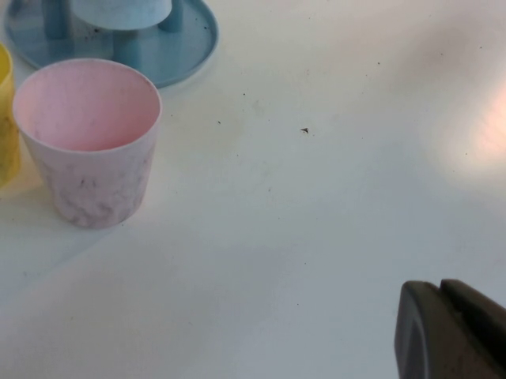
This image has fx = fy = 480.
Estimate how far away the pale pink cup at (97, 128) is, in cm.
30.1
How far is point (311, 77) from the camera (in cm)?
47.2
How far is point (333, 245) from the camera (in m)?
0.353
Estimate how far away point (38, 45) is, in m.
0.418
